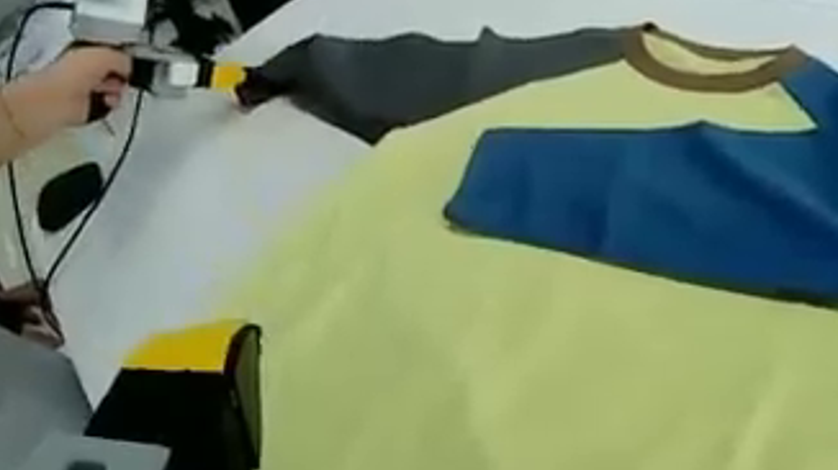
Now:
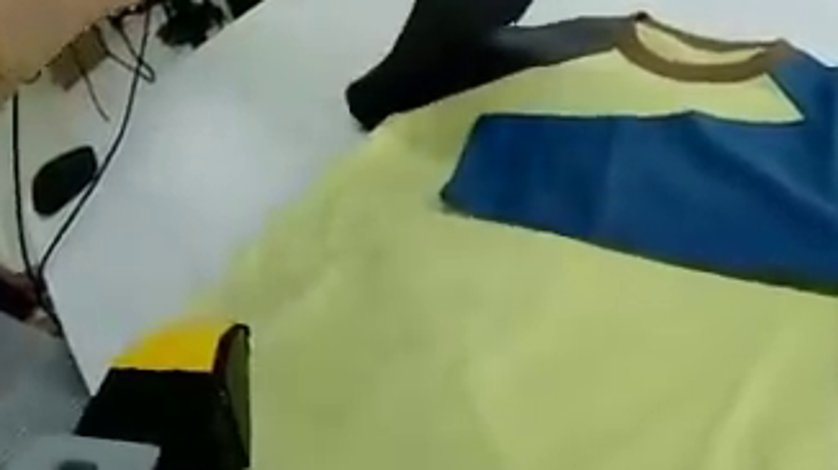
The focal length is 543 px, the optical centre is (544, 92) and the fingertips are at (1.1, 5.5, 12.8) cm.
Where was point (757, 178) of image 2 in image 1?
[769, 190]
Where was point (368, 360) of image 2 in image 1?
[372, 381]
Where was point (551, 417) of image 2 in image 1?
[558, 437]
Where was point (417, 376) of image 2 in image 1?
[422, 396]
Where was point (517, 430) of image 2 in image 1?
[523, 450]
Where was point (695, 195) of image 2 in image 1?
[705, 209]
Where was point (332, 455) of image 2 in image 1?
out of view
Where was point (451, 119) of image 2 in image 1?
[455, 133]
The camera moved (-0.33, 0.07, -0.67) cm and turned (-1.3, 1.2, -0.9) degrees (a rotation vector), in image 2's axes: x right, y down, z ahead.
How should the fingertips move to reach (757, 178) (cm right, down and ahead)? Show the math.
In image 1: (769, 190)
Lens distortion: too large to triangulate
Depth by eye ≈ 28.0 cm
Right of the camera ≈ 11.7 cm
Down from the camera ≈ 4.7 cm
Offset = (right, down, depth) - fingertips = (11.7, 4.7, 28.0) - (1.1, 5.5, 12.8) = (10.6, -0.8, 15.2) cm
Between the fingers? no
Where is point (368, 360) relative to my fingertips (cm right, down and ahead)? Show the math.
In image 1: (372, 381)
Lens distortion: too large to triangulate
Depth by eye ≈ 23.4 cm
Right of the camera ≈ -8.7 cm
Down from the camera ≈ 13.2 cm
Offset = (right, down, depth) - fingertips = (-8.7, 13.2, 23.4) - (1.1, 5.5, 12.8) = (-9.8, 7.7, 10.6) cm
Between the fingers? no
